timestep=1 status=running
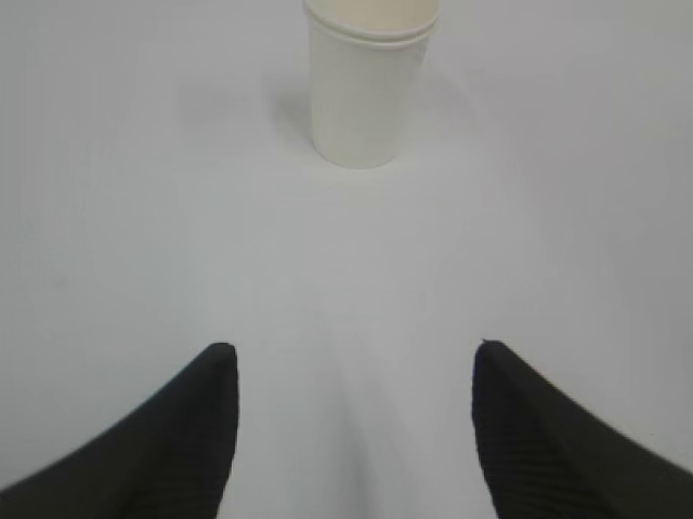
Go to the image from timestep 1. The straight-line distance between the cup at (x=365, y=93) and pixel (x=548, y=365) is six inches.
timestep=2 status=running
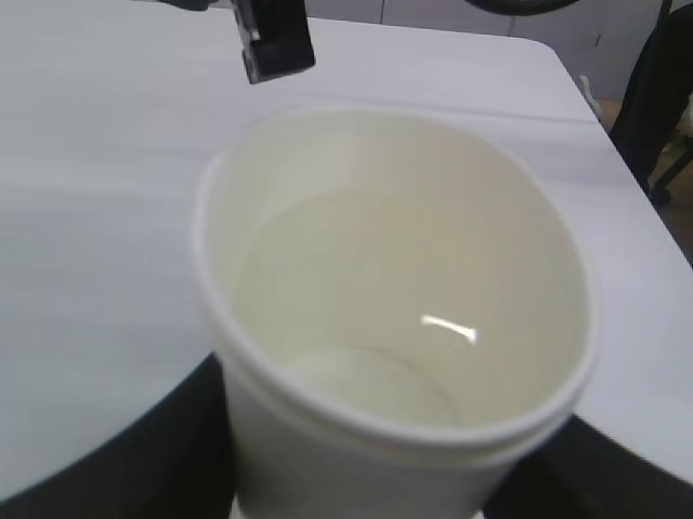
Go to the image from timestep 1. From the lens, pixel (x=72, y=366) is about eight inches away.
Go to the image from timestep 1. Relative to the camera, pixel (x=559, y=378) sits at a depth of nine inches.
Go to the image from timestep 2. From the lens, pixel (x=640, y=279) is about ten inches away.
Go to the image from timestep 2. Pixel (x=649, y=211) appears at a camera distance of twelve inches.
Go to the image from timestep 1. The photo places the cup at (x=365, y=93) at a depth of ten inches.
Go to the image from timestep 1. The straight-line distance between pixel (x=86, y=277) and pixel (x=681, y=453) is ten inches.
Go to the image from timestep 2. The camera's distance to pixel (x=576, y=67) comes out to sixty-three inches.
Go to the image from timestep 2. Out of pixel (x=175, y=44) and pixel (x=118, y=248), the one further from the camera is pixel (x=175, y=44).
